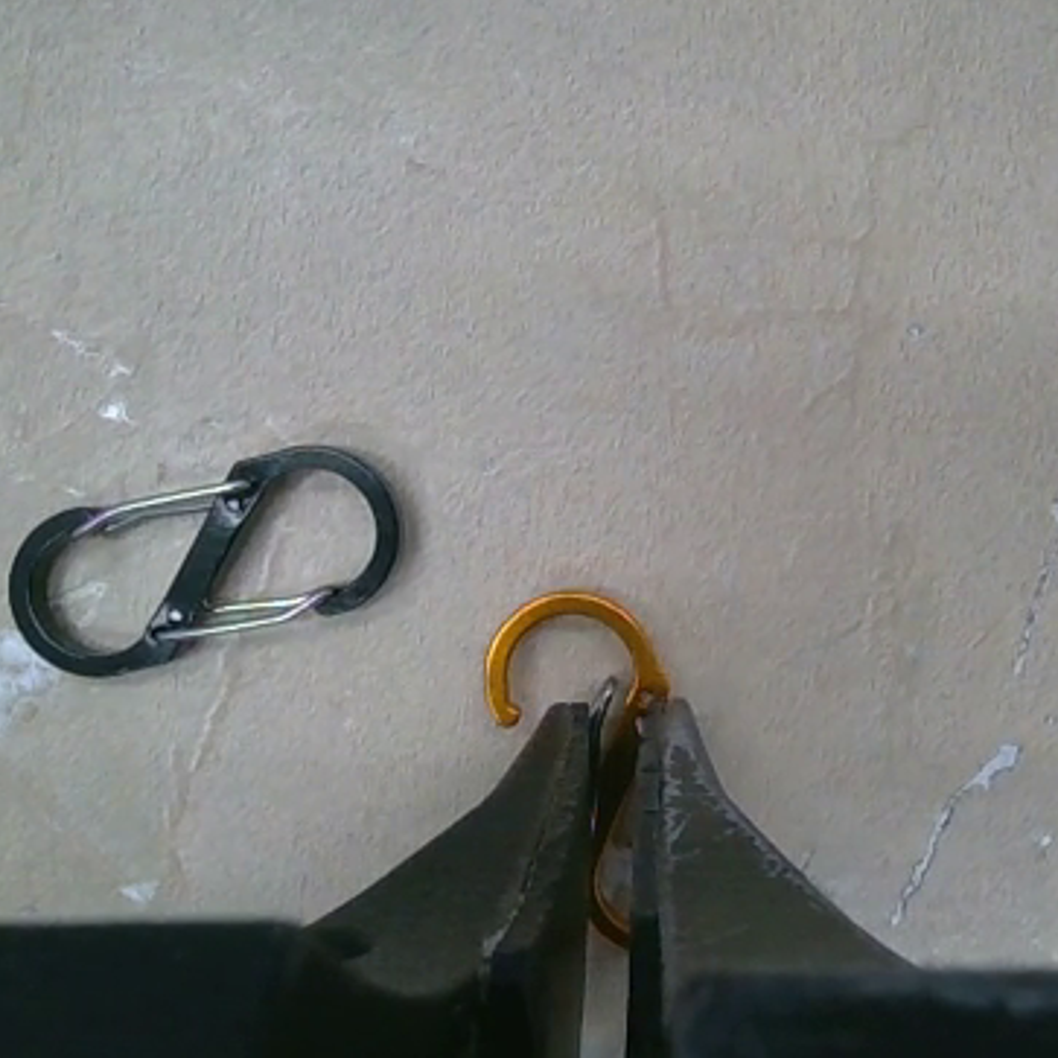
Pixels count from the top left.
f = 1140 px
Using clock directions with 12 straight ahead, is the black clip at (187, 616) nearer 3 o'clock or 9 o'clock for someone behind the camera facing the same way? 9 o'clock.
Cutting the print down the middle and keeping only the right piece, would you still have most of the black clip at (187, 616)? No.
